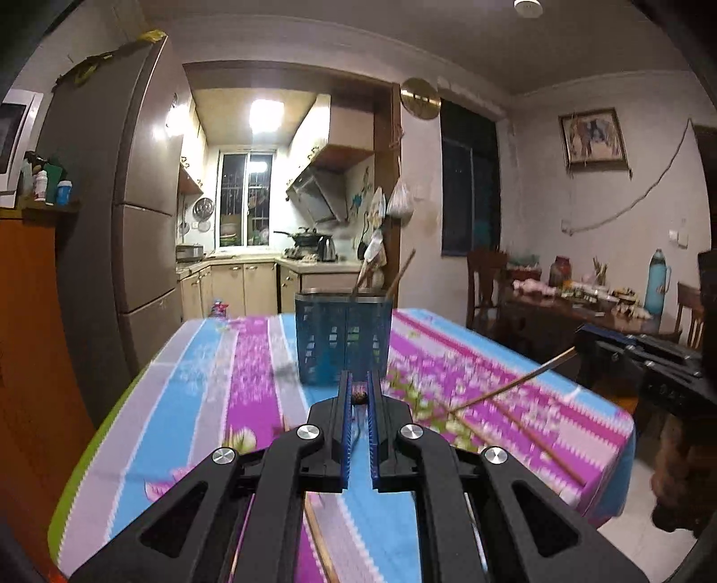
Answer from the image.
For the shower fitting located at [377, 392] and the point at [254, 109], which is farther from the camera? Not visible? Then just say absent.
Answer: absent
Give the pixel coordinates of the fridge. Not visible? Then just say absent.
Answer: [135, 202]
depth of the tablecloth located at [538, 449]
Report lengths in cm. Not visible? Then just say absent.
Answer: 25.7 centimeters
Report the point-to-point distance between the point at [263, 482] and the point at [445, 341]. Report lengths in cm.
Answer: 63.6 centimeters
Depth of the blue perforated utensil basket from the viewer (cm)? Not visible? Then just say absent.
Answer: 41.4 centimeters
How far from the wooden dining table located at [583, 305] is the point at [420, 280] (cm)? Not visible? Then just say absent.
Answer: 110.7 centimeters
